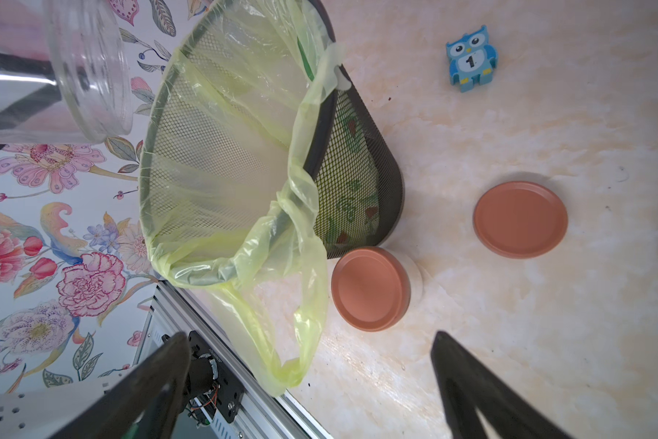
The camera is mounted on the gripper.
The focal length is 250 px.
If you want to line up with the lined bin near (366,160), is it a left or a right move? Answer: Right.
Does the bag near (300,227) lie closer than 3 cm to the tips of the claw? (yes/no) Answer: No.
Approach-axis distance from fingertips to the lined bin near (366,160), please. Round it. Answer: 16 cm.
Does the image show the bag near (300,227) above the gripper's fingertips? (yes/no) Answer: Yes.
